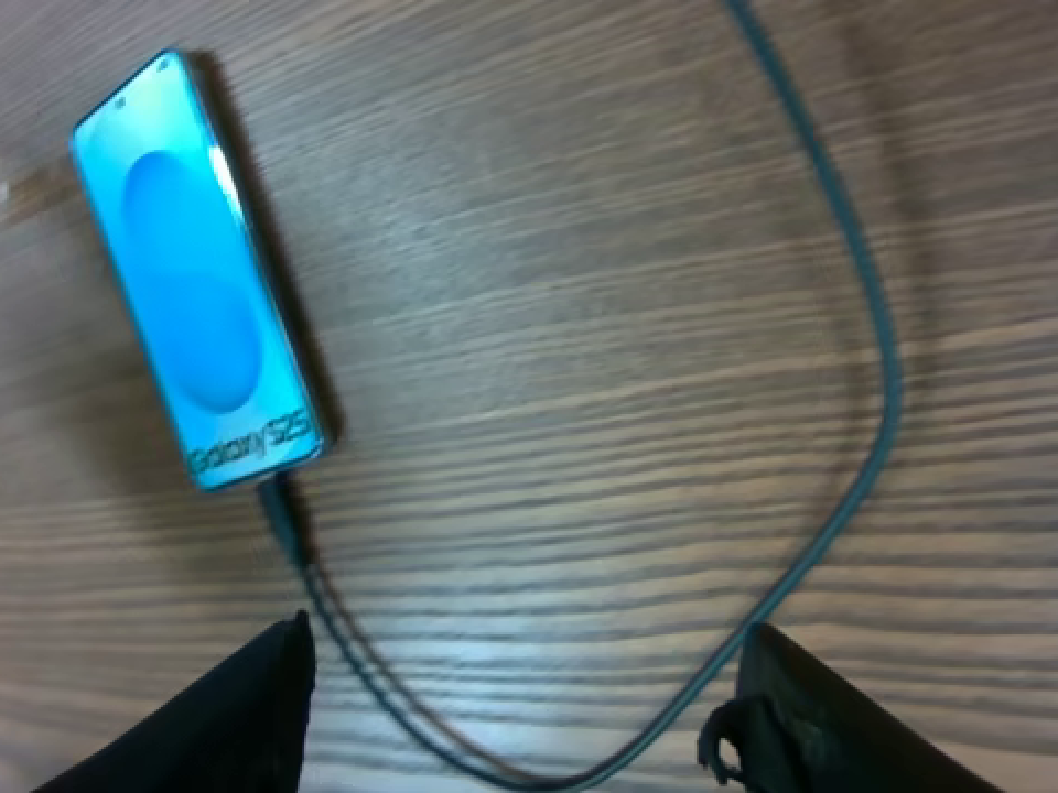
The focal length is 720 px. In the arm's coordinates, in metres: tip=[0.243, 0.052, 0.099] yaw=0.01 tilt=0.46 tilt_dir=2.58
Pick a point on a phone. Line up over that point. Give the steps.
Phone: at (157, 168)
Where the gripper would land: (684, 455)
Gap right in the image: about -0.182 m
Gap up in the image: about 0.083 m
Image right, in the arm's axes = (cos(yaw), sin(yaw)) = (cos(0.01), sin(0.01)) = (1.000, 0.010)
Image up, in the arm's axes = (-sin(yaw), cos(yaw)) = (-0.010, 1.000)
Move = gap right * image right + gap up * image up = -0.182 * (1.000, 0.010) + 0.083 * (-0.010, 1.000) = (-0.183, 0.081) m
Target = tip + move = (0.243, 0.052) + (-0.183, 0.081) = (0.060, 0.133) m
Distance to move = sqrt((-0.183)^2 + 0.081^2) = 0.200 m
Lined up already (within 0.02 m)? 0.200 >= 0.02, so no
